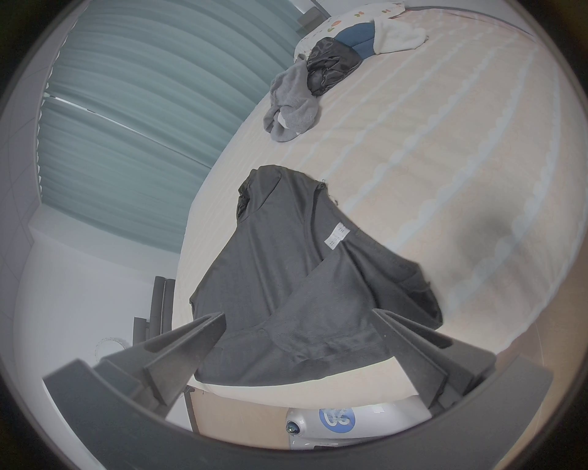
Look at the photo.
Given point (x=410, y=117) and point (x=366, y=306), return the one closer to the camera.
point (x=366, y=306)
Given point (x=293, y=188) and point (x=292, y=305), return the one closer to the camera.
point (x=292, y=305)
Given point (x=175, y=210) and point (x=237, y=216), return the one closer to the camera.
point (x=237, y=216)
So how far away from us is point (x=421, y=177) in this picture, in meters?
0.141
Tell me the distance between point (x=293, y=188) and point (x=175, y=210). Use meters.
2.054
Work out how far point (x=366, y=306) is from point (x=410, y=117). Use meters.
0.255
